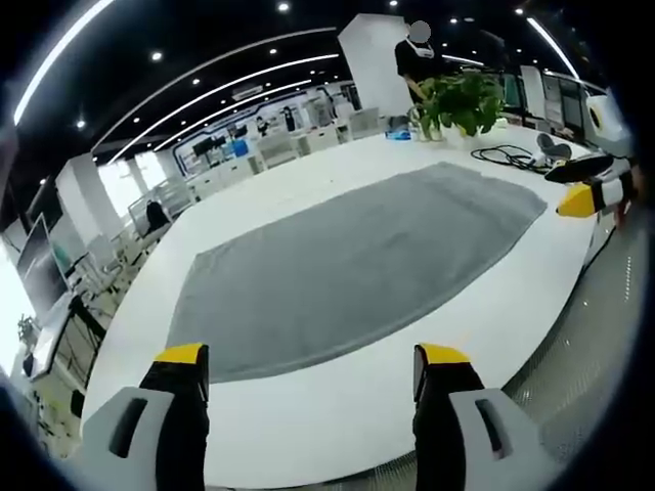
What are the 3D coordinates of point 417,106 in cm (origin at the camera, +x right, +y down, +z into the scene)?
(36.7, -55.0, 64.2)

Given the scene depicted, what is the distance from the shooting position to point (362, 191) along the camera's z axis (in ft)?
1.576

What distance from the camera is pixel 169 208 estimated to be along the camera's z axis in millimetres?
2313

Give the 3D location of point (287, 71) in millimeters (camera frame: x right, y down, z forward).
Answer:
(-951, -4965, 4454)

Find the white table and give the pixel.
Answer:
(307, 440)

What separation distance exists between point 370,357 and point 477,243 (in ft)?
0.696

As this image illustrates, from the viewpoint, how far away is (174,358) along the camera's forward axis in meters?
0.080

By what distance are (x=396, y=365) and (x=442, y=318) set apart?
0.067 m

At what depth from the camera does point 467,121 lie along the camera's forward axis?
1.601 ft

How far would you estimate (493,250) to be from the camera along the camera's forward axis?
0.739 ft

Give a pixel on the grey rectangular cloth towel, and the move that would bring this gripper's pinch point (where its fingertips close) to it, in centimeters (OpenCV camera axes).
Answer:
[358, 261], offset (5.3, -3.5, 16.8)

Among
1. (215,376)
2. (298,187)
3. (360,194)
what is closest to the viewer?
(215,376)

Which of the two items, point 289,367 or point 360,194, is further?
point 360,194

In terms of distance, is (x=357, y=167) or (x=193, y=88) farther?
(x=193, y=88)

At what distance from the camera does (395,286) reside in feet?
0.781

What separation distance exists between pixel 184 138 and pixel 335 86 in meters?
4.749

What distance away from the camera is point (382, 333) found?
19.6 cm

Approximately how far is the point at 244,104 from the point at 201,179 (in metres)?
4.210

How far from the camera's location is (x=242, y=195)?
2.578 feet
